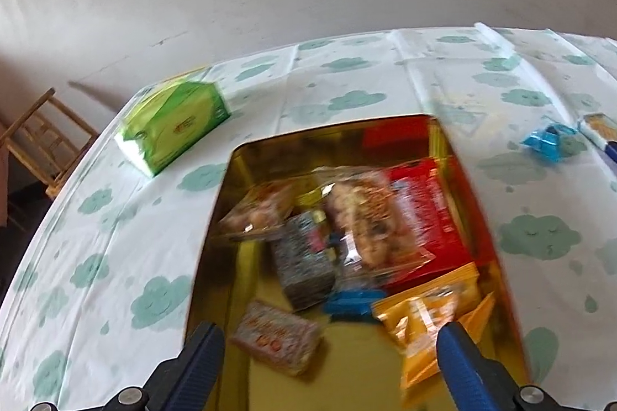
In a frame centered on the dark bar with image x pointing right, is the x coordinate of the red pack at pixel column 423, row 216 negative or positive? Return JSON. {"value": "positive"}
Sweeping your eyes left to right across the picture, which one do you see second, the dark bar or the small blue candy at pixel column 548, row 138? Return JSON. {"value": "the small blue candy"}
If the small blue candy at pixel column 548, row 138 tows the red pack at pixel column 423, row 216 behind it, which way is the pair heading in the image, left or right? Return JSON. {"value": "right"}
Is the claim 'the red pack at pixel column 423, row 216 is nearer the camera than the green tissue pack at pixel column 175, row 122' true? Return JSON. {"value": "yes"}
